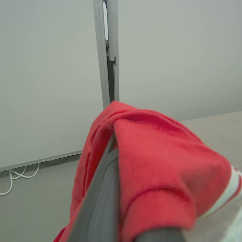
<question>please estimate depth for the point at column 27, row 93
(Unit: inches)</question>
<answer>about 23.8 inches</answer>
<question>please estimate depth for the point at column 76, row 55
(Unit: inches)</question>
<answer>about 22.9 inches</answer>
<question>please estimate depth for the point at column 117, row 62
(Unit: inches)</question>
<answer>about 25.0 inches</answer>
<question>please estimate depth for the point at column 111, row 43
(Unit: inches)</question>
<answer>about 23.3 inches</answer>
